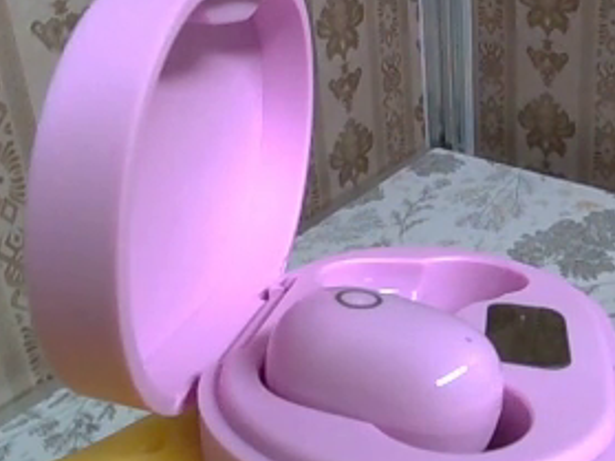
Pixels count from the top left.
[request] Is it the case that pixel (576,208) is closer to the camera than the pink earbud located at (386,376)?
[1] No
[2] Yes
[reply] [1]
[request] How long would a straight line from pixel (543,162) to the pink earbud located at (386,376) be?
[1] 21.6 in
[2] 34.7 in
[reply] [2]
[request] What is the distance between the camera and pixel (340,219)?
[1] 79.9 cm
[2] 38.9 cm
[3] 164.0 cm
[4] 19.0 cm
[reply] [1]
